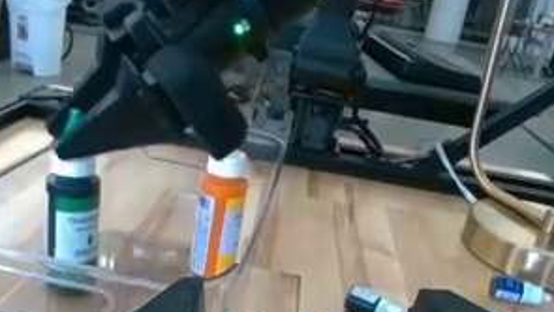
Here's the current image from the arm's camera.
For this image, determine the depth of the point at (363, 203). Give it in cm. roughly 51.9 cm
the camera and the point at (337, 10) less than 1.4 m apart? yes
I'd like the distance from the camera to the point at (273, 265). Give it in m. roughly 0.399 m
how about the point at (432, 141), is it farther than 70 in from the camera no
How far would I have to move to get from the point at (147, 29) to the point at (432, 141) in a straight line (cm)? roughly 49.4 cm
